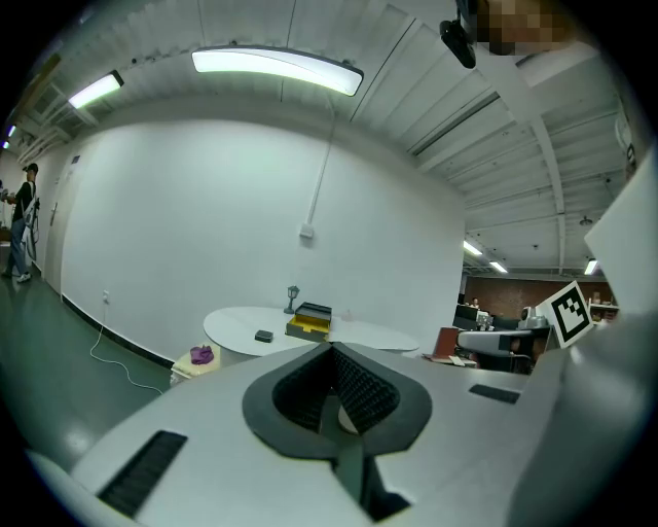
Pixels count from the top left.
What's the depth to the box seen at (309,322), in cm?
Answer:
About 82.6 cm from the camera.
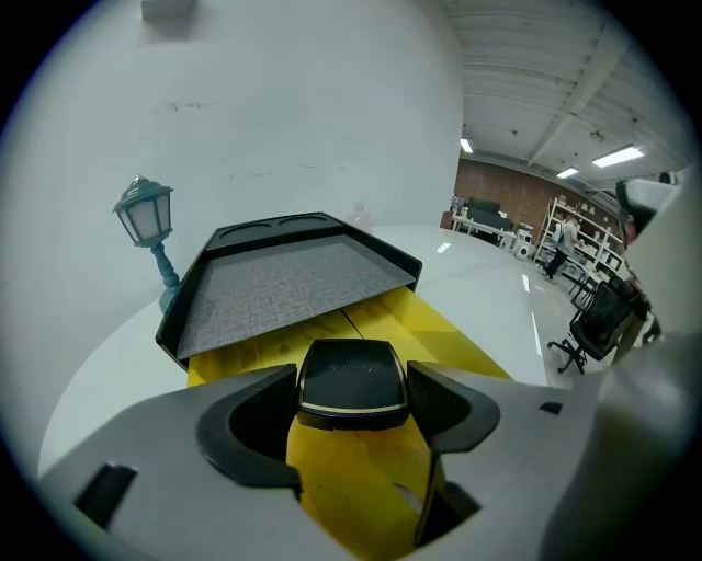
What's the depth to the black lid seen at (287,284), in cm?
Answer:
About 14.1 cm from the camera.
